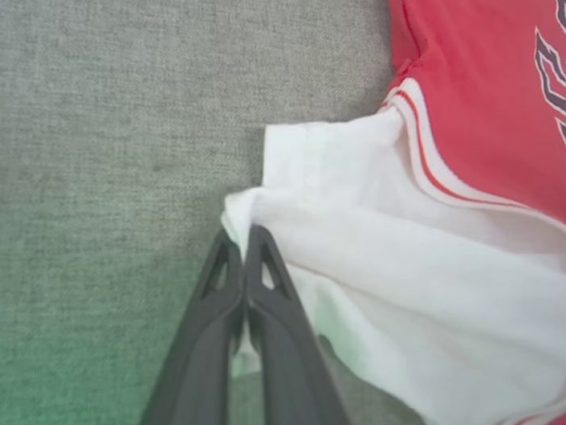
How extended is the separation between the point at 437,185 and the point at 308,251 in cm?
5.6

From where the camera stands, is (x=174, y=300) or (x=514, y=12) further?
(x=514, y=12)

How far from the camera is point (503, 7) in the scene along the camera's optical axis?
18.3 centimetres

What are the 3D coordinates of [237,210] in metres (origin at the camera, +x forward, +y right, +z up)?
(0.105, -0.012, 0.001)

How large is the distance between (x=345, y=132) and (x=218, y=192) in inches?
1.81

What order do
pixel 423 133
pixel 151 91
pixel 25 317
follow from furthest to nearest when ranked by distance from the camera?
pixel 423 133 > pixel 151 91 > pixel 25 317

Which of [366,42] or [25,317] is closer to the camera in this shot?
[25,317]

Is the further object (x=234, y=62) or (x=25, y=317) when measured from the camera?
(x=234, y=62)

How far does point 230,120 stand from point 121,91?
0.108 feet

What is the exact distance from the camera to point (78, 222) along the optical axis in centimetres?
9.8

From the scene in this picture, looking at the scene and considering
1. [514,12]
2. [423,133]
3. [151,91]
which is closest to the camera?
[151,91]

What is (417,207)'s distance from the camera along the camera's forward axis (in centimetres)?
13.6

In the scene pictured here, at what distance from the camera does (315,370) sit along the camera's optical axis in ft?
0.218

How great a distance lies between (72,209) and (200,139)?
4.0 centimetres

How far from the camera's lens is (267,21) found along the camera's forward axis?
13.4 centimetres

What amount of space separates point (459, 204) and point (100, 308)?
0.388 ft

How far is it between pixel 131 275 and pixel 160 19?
8.0 cm

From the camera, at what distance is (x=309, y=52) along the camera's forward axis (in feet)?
0.452

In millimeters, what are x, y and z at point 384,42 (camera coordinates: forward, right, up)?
(152, 40, 66)

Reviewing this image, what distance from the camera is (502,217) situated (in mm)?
147

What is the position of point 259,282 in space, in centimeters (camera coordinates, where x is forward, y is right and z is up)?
(8.3, -0.5, -1.4)

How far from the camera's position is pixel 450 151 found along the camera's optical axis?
0.145m

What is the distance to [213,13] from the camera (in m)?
0.127
